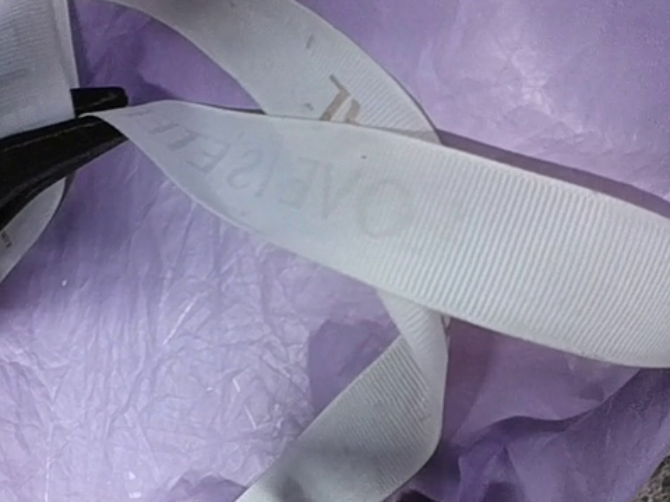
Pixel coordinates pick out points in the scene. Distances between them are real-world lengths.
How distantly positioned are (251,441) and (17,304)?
0.10 m

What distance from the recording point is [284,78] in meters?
0.10

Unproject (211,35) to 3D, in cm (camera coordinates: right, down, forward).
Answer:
(-2.7, -5.0, 9.9)

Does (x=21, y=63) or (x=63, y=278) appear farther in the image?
(x=63, y=278)

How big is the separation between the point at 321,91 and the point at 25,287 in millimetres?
124

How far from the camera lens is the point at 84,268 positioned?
13.7 cm

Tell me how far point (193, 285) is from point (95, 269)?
0.04 metres

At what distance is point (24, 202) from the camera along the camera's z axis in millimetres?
115

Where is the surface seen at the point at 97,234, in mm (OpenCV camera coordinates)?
(-73, -6, 134)

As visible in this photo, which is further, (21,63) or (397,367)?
(397,367)

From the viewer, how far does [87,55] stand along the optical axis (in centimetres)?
11.4

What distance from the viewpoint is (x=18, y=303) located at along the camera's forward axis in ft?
0.48

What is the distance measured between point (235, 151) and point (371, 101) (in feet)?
0.10

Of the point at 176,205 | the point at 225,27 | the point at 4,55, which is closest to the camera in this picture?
the point at 4,55

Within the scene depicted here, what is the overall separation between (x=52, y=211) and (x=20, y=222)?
11 mm

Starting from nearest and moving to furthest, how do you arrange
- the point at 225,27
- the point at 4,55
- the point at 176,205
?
the point at 4,55, the point at 225,27, the point at 176,205

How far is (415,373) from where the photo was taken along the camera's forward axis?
105 millimetres

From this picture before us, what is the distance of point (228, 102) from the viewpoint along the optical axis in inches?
3.94

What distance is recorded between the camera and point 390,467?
0.351 ft

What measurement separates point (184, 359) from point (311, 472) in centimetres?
4.7

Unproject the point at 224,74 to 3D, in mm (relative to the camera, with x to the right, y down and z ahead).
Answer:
(-24, -40, 100)

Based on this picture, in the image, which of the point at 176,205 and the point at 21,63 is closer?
the point at 21,63

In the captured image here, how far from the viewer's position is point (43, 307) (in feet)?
0.47
